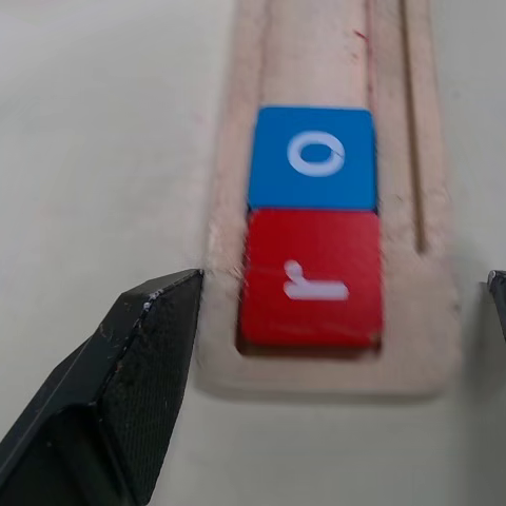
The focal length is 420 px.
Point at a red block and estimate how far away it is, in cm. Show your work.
Position in the image: (313, 260)
Edges: (310, 346), (313, 211)
Apparent size = sqrt((313 - 310)^2 + (346 - 211)^2) = 135 px
Physical size: about 3.0 cm
Depth = focal length * physical size / apparent size = 420 * 3.0 / 135 = 9.3 cm
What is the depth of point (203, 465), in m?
0.08
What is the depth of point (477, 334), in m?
0.09
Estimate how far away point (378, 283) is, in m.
0.09
